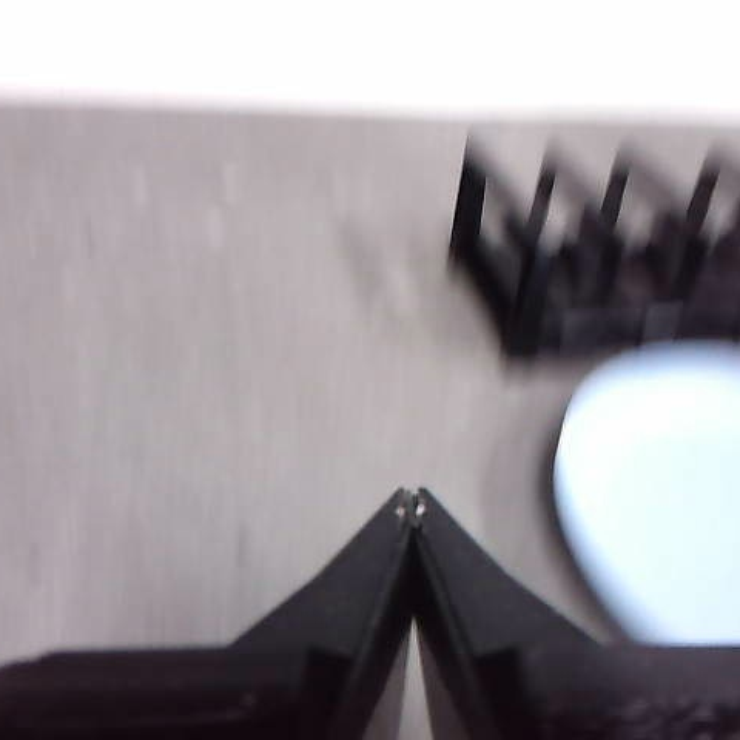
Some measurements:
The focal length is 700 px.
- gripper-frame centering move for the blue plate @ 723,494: 137mm right; 86mm down
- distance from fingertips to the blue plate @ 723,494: 224mm
